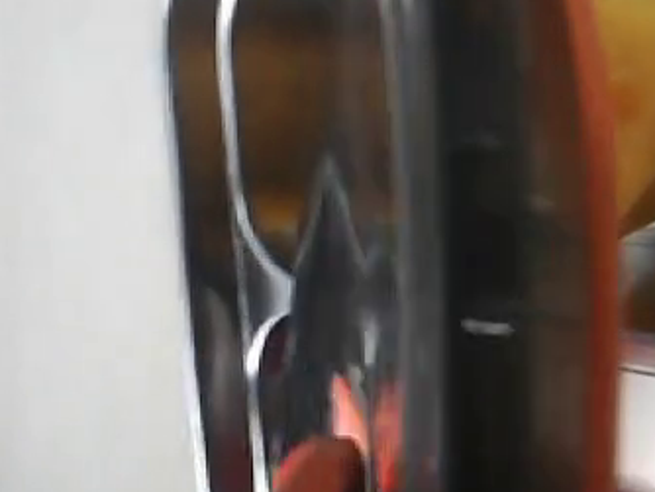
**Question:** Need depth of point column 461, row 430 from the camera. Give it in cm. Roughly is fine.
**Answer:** 6 cm

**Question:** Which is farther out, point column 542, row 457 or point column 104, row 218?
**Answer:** point column 104, row 218

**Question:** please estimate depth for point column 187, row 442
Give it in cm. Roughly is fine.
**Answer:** 33 cm

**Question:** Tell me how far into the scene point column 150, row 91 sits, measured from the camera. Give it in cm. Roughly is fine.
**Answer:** 30 cm

